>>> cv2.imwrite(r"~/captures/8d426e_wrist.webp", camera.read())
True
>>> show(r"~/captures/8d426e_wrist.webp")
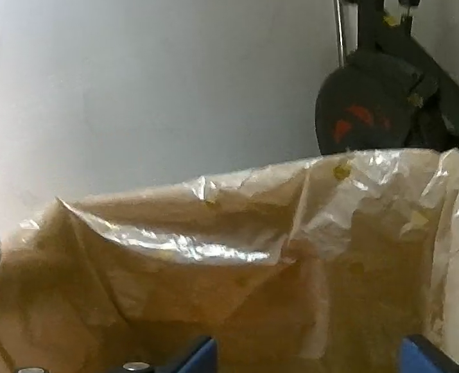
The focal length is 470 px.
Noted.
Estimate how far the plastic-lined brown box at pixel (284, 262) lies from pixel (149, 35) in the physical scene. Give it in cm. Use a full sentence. The distance separating pixel (149, 35) and the plastic-lined brown box at pixel (284, 262) is roughly 104.2 cm.
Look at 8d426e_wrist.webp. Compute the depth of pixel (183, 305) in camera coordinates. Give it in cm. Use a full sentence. Judging by eye, pixel (183, 305) is 34.2 cm from the camera.
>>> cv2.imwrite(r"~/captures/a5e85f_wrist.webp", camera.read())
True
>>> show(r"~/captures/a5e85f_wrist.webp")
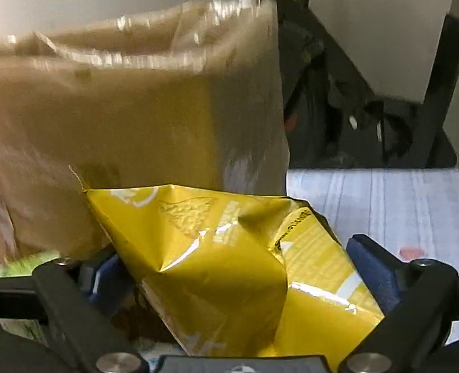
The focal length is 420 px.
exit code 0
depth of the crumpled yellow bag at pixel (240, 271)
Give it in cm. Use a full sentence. From where the picture was taken, the crumpled yellow bag at pixel (240, 271) is about 10.9 cm away.
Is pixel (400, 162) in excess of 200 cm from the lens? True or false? False
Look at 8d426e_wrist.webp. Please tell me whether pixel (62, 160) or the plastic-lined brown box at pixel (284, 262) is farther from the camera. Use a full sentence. Out of pixel (62, 160) and the plastic-lined brown box at pixel (284, 262), the one further from the camera is pixel (62, 160).
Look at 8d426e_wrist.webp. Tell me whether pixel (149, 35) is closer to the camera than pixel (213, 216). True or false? False
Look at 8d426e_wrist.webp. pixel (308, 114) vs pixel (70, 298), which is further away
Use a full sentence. From the camera's viewpoint, the farther of pixel (308, 114) and pixel (70, 298) is pixel (308, 114).
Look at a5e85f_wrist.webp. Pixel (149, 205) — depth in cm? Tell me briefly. Pixel (149, 205) appears at a camera distance of 12.3 cm.
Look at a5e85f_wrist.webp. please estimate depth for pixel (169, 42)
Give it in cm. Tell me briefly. Pixel (169, 42) lies at roughly 42.1 cm from the camera.
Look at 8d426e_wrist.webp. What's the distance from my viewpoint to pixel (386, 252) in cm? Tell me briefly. The z-distance from the camera to pixel (386, 252) is 26.7 cm.
